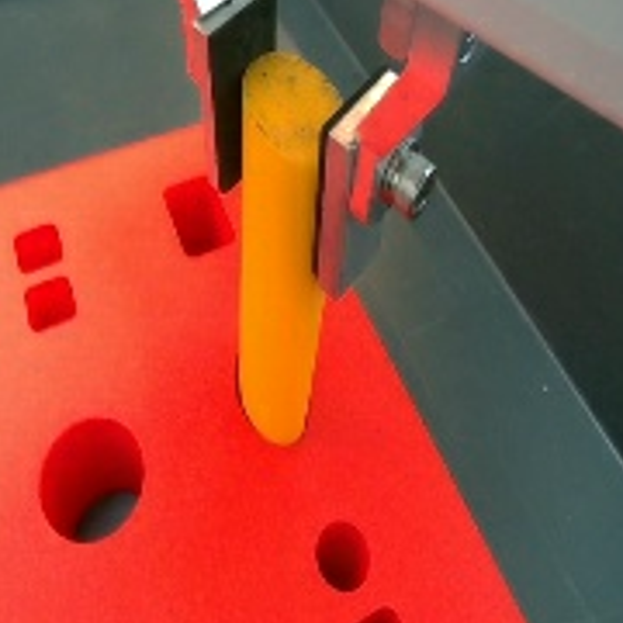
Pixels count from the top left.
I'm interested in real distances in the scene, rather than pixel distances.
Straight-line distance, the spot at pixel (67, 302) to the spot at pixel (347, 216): 15 cm.
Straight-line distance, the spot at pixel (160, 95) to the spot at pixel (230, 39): 24 cm.
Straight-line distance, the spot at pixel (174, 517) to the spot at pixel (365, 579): 7 cm.
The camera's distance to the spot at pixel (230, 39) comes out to 13 cm.
